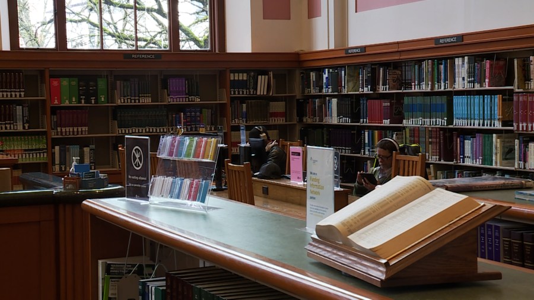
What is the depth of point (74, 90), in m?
8.883
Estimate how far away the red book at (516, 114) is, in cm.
642.2
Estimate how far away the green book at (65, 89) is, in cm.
882.8
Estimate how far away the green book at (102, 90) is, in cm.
903.1
